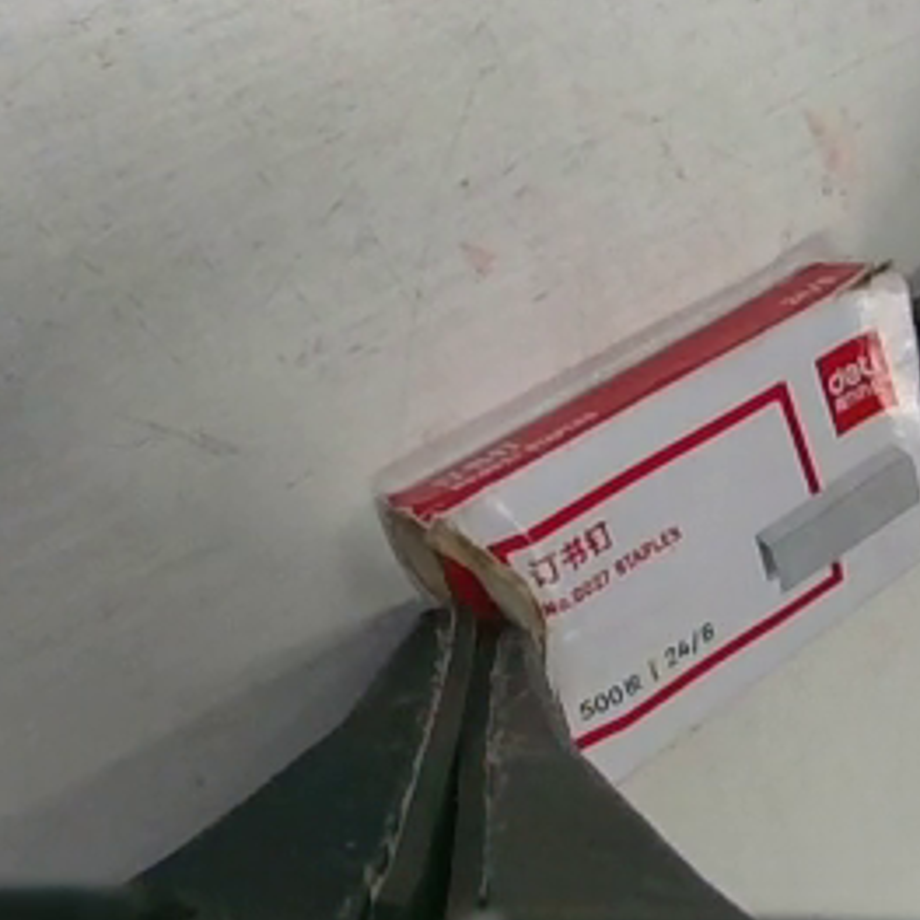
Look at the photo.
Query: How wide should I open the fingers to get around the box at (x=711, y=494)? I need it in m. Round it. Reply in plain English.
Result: Width-wise, the box at (x=711, y=494) comes in at 0.04 metres.
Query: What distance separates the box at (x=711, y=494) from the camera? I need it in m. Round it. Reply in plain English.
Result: The estimated depth of the box at (x=711, y=494) from the camera is 0.16 metres.
